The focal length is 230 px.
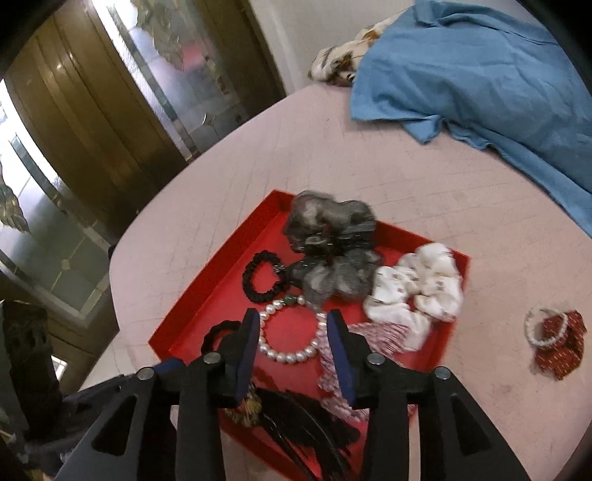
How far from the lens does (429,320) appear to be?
0.153 metres

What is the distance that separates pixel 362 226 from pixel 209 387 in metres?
0.173

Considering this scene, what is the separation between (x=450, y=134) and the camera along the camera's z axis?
1.040ft

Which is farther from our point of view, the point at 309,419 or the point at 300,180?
the point at 300,180

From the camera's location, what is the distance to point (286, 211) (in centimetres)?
28.9

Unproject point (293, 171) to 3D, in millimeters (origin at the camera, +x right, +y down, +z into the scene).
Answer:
(1, -134, 351)

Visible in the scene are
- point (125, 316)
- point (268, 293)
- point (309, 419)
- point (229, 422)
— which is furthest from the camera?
point (125, 316)

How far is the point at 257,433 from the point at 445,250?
0.727 feet

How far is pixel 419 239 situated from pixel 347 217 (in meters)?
0.073

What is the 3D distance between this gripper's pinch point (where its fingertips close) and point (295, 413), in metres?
0.077

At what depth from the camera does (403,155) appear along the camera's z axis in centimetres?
31.0

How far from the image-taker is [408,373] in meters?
0.069

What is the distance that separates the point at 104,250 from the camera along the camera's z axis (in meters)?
0.691

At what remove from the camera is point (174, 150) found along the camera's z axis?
735mm

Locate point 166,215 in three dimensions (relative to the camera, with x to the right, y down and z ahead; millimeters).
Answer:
(-250, -77, 398)

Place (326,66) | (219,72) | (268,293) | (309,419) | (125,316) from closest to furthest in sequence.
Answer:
(309,419)
(268,293)
(125,316)
(326,66)
(219,72)

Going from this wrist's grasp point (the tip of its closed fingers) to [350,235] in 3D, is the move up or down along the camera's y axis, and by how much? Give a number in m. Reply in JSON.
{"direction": "up", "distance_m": 0.053}

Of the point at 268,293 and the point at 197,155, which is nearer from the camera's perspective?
the point at 268,293

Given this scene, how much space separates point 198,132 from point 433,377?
3.263 ft

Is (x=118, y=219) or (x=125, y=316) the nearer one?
(x=125, y=316)

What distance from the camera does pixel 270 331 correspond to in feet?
0.679

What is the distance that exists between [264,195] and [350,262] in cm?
20.1

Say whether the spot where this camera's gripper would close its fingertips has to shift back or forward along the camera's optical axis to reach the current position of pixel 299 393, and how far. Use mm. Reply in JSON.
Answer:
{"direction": "forward", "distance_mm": 34}

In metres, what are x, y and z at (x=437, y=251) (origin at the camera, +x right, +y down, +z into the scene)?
(0.116, -0.002, 0.155)

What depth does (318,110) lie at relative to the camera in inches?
18.30

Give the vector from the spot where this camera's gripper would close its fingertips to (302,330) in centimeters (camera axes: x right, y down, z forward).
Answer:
(0.8, 3.3, 7.1)

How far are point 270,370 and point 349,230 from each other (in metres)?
0.144
